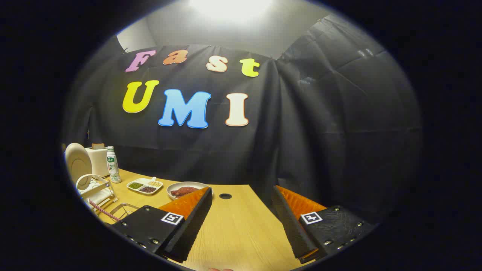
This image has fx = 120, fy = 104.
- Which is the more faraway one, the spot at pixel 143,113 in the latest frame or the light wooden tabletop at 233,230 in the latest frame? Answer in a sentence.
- It would be the spot at pixel 143,113 in the latest frame.
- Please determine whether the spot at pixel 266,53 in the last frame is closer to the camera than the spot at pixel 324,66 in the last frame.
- No
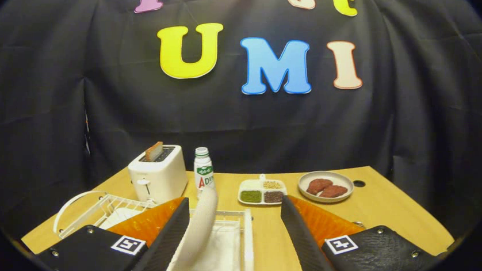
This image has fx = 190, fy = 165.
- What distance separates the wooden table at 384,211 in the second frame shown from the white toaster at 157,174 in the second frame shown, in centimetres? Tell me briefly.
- I'd say 64.7 centimetres.
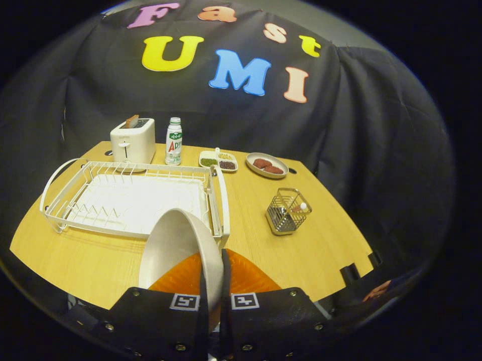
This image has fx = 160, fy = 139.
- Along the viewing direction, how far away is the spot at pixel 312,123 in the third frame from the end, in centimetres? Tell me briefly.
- I'd estimate 62.7 centimetres.
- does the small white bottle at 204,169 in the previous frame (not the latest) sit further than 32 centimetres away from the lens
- Yes
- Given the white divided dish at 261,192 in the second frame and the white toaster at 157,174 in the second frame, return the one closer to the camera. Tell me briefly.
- That would be the white toaster.
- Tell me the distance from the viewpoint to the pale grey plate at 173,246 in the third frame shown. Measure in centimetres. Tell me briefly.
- Around 19.4 centimetres.
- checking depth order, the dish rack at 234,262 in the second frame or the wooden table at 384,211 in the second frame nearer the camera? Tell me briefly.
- The dish rack is closest.
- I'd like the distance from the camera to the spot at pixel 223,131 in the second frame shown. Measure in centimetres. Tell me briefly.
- It's 84.9 centimetres away.
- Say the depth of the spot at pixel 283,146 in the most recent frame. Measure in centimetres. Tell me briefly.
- It's about 107.2 centimetres away.
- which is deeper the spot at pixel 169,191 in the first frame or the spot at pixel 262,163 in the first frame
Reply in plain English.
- The spot at pixel 262,163 in the first frame, by depth.
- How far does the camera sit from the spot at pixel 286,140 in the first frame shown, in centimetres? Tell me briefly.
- Estimated at 81.0 centimetres.
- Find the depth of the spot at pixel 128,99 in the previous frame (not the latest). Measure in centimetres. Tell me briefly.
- About 78.9 centimetres.
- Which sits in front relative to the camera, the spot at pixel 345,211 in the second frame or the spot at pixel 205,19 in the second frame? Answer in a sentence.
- The spot at pixel 345,211 in the second frame sits closer.
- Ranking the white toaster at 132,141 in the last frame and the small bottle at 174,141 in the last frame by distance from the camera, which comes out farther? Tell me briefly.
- The small bottle is further.
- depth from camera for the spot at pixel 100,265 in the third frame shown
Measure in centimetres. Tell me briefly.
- Somewhere near 18.0 centimetres.
